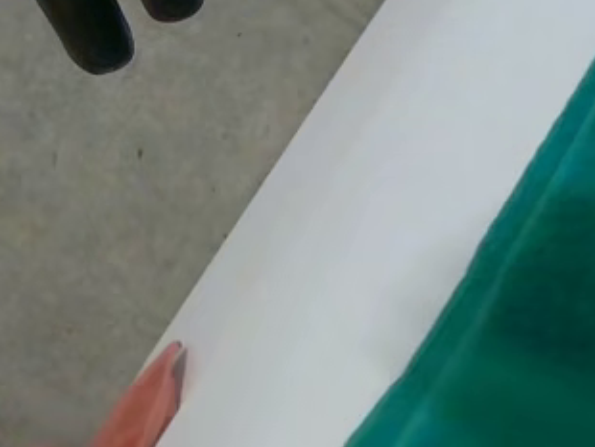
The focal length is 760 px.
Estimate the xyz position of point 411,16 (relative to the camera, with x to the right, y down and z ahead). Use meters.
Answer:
(0.086, -0.156, 0.564)

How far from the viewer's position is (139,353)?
2.189 ft

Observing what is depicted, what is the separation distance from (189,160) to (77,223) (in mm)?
103

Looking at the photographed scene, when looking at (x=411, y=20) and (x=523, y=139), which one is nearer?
(x=523, y=139)

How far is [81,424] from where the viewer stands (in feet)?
2.176

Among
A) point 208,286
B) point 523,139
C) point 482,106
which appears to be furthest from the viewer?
point 208,286

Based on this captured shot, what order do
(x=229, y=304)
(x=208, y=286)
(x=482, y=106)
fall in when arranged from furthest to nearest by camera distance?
1. (x=208, y=286)
2. (x=229, y=304)
3. (x=482, y=106)

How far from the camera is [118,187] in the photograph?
644mm

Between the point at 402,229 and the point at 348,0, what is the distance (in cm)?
36.8

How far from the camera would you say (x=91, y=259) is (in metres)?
0.647

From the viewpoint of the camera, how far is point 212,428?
0.429 metres

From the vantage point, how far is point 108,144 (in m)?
0.638

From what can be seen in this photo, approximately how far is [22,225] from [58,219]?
2.7 centimetres

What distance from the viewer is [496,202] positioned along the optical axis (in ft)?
0.995

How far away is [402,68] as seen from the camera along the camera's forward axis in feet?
1.673

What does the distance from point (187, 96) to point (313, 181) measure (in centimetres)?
17.3

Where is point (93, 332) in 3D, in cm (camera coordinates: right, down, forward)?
(-16.9, 9.2, 65.6)

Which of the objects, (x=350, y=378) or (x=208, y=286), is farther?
(x=208, y=286)

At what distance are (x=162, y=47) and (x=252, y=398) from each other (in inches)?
13.58

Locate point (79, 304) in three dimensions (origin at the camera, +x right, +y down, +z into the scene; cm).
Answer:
(-17.8, 6.7, 64.9)

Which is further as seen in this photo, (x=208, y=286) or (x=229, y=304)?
(x=208, y=286)

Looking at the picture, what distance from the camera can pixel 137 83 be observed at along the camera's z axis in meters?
0.637

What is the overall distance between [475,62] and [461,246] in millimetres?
142
